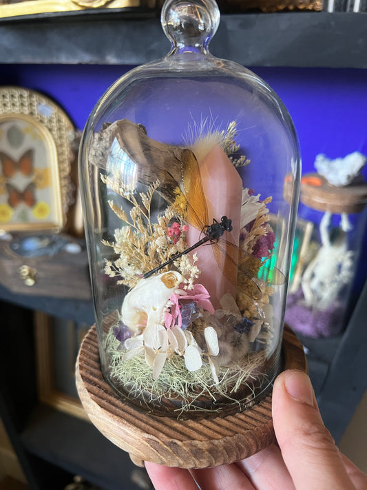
the dried flower arrangement near column 171, row 287 end-to-end length (mm) = 130
breadth of the dried flower arrangement near column 171, row 287 (mm) = 79
the dried flower arrangement near column 171, row 287 observed depth (mm) = 245
